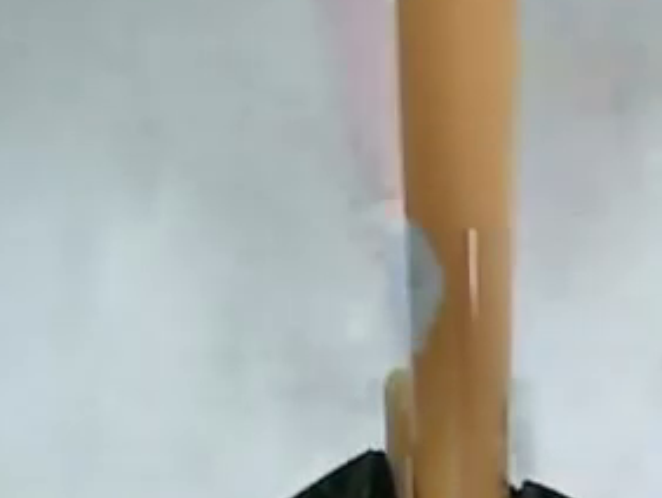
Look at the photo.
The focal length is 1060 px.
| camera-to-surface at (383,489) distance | 12 centimeters |
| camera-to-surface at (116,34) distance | 16 centimeters |
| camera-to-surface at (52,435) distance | 20 centimeters |
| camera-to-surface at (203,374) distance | 18 centimeters |
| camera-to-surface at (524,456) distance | 17 centimeters |
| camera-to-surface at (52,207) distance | 18 centimeters |
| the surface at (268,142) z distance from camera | 16 centimeters |
